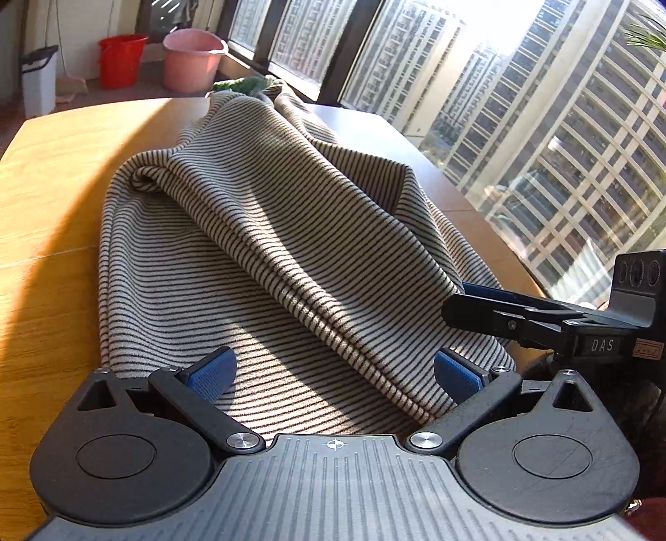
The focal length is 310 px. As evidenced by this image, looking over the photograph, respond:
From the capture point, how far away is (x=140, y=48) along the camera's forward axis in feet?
4.148

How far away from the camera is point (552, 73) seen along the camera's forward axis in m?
0.643

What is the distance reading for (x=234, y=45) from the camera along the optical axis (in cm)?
169.6

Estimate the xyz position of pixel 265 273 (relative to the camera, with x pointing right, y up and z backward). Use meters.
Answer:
(-0.039, 0.001, -0.179)

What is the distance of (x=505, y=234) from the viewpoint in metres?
1.000

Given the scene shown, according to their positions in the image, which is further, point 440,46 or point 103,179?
point 440,46

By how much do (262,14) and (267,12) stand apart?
9.15 inches

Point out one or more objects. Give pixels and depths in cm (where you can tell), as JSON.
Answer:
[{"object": "striped garment", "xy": [258, 232]}, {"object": "wooden worktop", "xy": [50, 207]}, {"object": "pink bucket", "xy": [193, 58], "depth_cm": 133.8}, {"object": "red bucket", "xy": [121, 58], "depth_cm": 119.7}]

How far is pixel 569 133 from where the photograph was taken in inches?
27.27

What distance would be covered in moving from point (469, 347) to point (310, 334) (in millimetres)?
103

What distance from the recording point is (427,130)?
107.6cm

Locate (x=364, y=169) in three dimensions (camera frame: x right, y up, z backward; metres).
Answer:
(0.026, 0.087, -0.246)

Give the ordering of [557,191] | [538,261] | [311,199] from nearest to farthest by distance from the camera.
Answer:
1. [311,199]
2. [557,191]
3. [538,261]

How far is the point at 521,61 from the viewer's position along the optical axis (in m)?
0.701

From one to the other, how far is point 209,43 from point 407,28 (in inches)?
54.25

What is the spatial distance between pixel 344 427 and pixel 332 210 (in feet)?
0.447

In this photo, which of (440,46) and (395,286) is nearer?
(395,286)

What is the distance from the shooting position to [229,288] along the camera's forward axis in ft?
0.600
